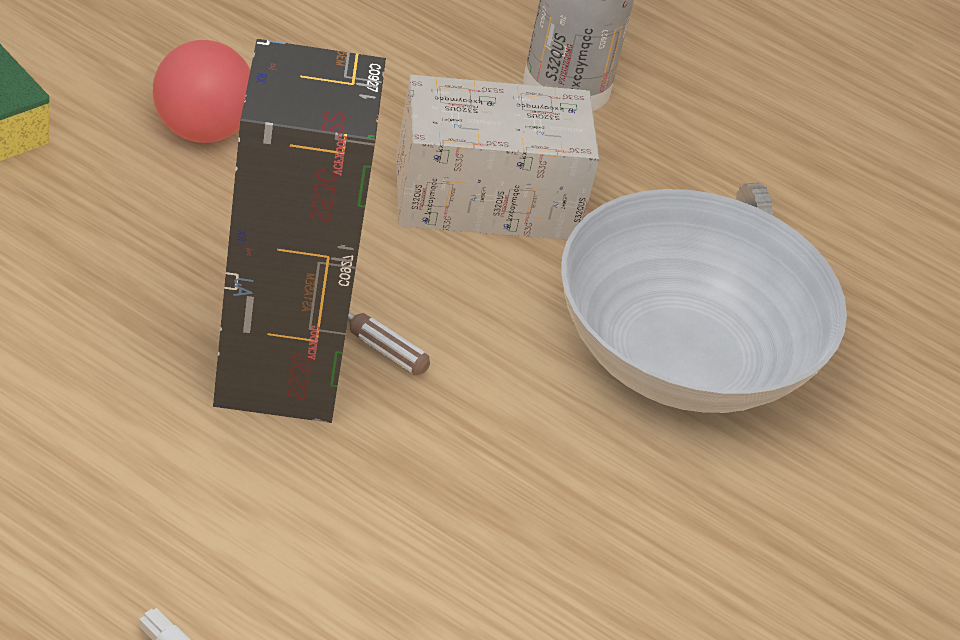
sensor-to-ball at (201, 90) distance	4 feet.
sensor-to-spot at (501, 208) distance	4 feet.
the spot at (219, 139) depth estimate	5 feet.
